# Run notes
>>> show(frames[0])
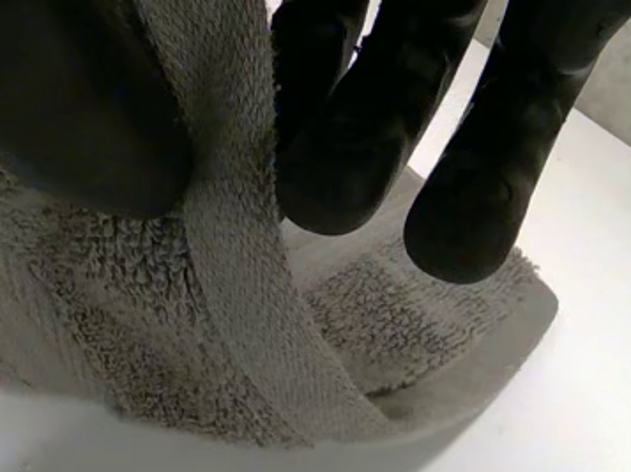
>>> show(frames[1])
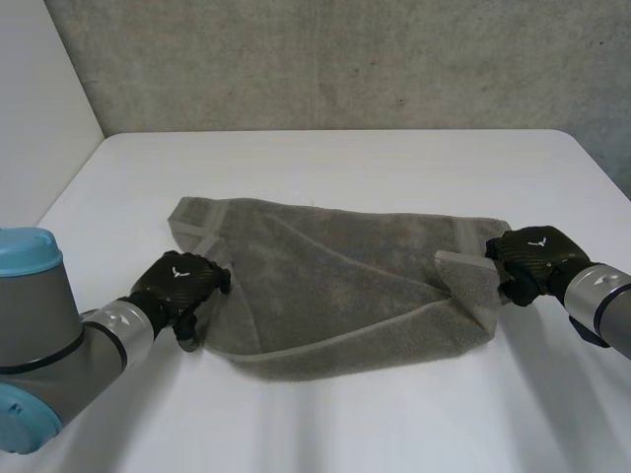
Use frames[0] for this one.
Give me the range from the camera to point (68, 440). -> 15.2 cm
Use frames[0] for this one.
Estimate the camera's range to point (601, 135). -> 61.5 cm
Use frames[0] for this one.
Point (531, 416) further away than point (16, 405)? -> yes
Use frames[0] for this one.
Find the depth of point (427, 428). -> 21.5 cm
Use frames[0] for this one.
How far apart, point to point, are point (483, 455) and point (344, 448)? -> 5.4 cm
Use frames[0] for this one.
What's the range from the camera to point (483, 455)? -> 22.1 cm
